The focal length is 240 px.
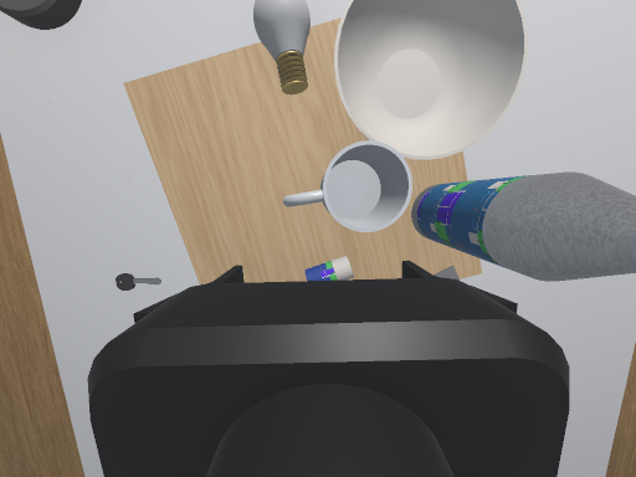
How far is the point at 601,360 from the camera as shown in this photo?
12.28 inches

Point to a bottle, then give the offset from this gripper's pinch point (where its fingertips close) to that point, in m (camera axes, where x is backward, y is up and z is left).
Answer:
(534,224), offset (0.025, 0.034, -0.112)

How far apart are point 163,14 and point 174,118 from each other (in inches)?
3.78

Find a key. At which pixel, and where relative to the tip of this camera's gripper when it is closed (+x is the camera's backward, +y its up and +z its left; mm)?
(132,281), offset (-128, -24, 220)

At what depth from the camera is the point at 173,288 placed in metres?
0.286

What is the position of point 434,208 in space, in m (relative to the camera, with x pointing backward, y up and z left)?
(-0.223, 0.028, -0.108)

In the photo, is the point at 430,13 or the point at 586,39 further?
the point at 586,39

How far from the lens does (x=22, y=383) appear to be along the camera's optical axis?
3.541 ft

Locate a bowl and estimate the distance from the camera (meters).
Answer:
(430, 70), 0.244 meters

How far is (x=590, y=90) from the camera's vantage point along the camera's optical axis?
0.834 ft

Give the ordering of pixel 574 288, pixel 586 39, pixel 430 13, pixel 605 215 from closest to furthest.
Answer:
pixel 605 215
pixel 430 13
pixel 586 39
pixel 574 288

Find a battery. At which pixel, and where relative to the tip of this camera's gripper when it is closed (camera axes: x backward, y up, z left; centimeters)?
(331,271), offset (-10.7, -0.9, -1.1)

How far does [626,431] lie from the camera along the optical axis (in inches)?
46.33

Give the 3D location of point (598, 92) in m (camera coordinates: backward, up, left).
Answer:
(-0.255, 0.155, -0.298)

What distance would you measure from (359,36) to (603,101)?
27.2 cm

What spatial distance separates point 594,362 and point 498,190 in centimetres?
34.6

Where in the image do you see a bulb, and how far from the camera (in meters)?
[285,39], 0.204 meters

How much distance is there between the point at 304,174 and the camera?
0.264 m

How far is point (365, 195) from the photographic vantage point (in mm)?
265

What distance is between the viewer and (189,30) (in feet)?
0.784

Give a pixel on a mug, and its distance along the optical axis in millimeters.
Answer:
(363, 186), 264 millimeters

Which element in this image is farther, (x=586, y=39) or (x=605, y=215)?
(x=586, y=39)

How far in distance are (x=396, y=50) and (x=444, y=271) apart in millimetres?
242
